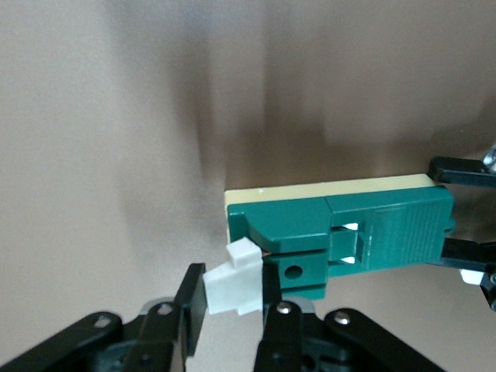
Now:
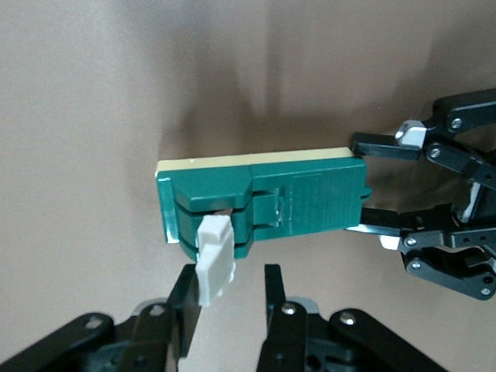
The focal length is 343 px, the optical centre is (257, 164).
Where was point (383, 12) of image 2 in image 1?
[473, 27]
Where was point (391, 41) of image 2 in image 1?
[480, 58]
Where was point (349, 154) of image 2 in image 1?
[431, 182]
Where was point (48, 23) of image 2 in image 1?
[116, 51]
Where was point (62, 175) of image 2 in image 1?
[124, 207]
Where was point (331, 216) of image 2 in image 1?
[411, 251]
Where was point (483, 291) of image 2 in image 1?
out of view
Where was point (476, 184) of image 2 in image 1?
out of view
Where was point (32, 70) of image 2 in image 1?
[98, 100]
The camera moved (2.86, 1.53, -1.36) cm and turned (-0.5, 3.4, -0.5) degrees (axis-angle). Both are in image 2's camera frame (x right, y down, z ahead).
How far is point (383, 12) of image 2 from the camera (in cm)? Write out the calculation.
In image 1: (473, 27)
Lens distortion: small
Corrected for the turn = (473, 27) rotated by (0.5, -3.4, 0.5) degrees = (447, 30)
Disparity in x = 447 − 383 = 64 px
Pixels from centre = 447 − 257 = 190 px
Depth = (focal length × move right − pixels from centre × move ahead) ÷ disparity = (343 × 2.86 − 190 × (-1.36)) ÷ 64 = (980.98 − (-258.4)) ÷ 64 = 1239.38 ÷ 64 = 19.4 cm
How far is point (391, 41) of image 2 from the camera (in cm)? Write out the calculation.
In image 1: (480, 58)
Lens distortion: small
Corrected for the turn = (480, 58) rotated by (0.5, -3.4, 0.5) degrees = (454, 60)
Disparity in x = 454 − 391 = 63 px
Pixels from centre = 454 − 257 = 197 px
Depth = (focal length × move right − pixels from centre × move ahead) ÷ disparity = (343 × 2.86 − 197 × (-1.36)) ÷ 63 = (980.98 − (-267.92)) ÷ 63 = 1248.9 ÷ 63 = 19.8 cm
